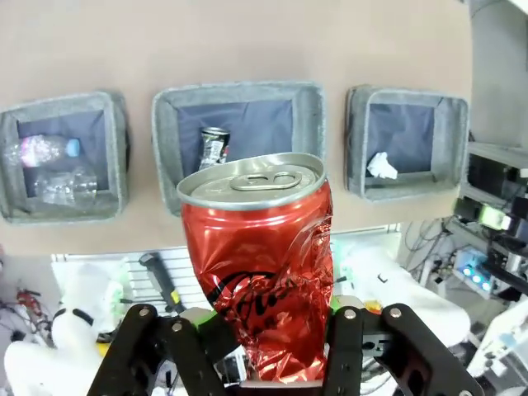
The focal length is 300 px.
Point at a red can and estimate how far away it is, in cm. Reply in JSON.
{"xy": [257, 214], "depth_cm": 8.7}
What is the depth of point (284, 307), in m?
0.100
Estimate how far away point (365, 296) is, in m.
0.786
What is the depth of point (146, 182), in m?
0.544
